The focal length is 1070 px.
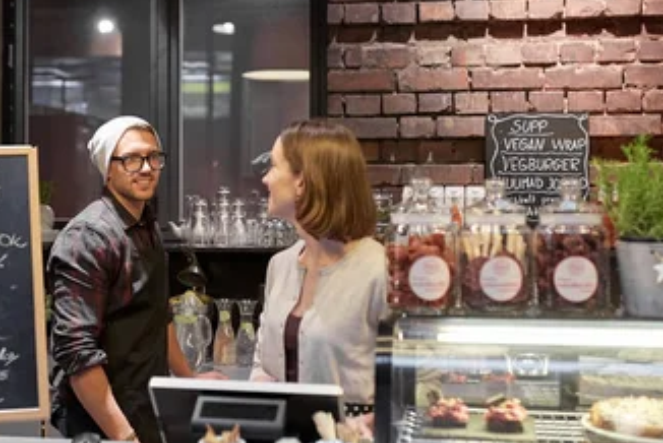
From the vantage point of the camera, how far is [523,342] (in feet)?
6.92

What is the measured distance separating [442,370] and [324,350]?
0.64m

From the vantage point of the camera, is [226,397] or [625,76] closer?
[226,397]

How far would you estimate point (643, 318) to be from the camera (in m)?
2.11

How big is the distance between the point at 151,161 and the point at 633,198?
1707 mm

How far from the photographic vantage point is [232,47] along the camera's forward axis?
193 inches

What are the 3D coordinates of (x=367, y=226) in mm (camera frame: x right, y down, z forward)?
(99, 14, 3006)

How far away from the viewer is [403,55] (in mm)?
4443

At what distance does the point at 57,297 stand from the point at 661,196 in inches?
72.2

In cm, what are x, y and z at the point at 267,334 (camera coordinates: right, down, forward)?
(-18, 32, 302)

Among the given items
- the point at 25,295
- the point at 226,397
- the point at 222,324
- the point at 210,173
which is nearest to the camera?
the point at 226,397

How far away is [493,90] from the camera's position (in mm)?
4406

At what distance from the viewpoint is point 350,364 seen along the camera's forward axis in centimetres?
287

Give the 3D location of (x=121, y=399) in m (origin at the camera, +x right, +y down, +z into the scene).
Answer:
(-0.65, 0.55, 3.30)

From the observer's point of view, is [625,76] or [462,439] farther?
[625,76]

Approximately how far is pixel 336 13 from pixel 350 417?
223 centimetres

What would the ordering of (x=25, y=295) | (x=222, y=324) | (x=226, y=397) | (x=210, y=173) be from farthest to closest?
(x=210, y=173), (x=222, y=324), (x=25, y=295), (x=226, y=397)

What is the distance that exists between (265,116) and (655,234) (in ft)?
9.65

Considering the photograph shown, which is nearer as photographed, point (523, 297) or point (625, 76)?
point (523, 297)

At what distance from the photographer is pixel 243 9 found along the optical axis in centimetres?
489

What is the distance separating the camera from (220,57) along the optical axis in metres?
4.92

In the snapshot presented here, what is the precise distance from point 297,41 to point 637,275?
9.65 ft

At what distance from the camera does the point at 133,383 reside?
3334 millimetres
